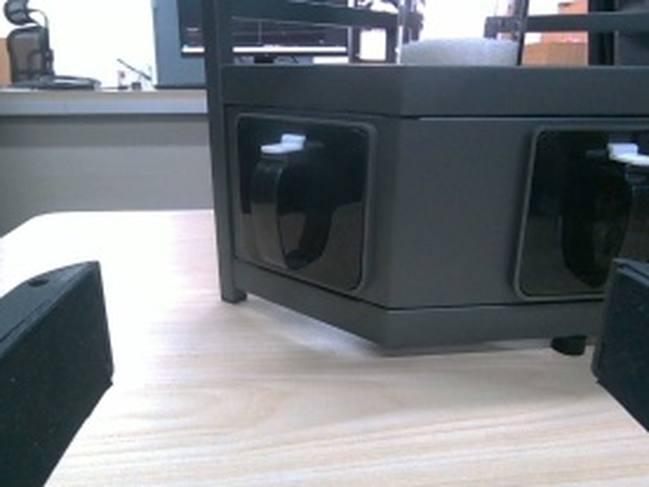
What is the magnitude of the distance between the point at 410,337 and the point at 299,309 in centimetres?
6.8

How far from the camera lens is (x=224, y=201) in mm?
319

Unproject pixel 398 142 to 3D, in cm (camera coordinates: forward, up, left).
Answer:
(23.0, 4.5, -3.3)

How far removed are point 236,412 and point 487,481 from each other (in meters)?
0.103

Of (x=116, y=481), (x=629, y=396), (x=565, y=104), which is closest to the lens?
(x=629, y=396)

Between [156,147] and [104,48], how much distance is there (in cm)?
156.8

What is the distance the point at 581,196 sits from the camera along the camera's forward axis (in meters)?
0.247

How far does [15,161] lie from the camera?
1.487 metres

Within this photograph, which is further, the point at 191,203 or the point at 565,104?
the point at 191,203

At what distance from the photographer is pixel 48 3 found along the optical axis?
2.649m

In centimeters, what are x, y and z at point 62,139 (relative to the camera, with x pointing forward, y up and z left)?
(150.0, 31.2, 79.0)

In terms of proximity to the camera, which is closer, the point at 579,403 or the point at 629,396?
the point at 629,396

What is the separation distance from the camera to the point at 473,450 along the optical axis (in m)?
0.198

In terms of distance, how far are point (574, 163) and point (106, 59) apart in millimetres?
2998

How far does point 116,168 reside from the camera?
61.31 inches

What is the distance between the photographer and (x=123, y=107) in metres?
1.492

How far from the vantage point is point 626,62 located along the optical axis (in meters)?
1.462

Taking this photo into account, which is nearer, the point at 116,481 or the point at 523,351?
the point at 116,481

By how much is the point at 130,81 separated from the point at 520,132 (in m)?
1.762

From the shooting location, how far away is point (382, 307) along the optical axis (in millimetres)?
254

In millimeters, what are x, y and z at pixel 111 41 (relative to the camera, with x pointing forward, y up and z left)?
(2741, 1107, 1166)

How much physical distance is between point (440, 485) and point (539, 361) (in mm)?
115

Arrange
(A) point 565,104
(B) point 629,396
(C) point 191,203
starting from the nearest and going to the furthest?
1. (B) point 629,396
2. (A) point 565,104
3. (C) point 191,203
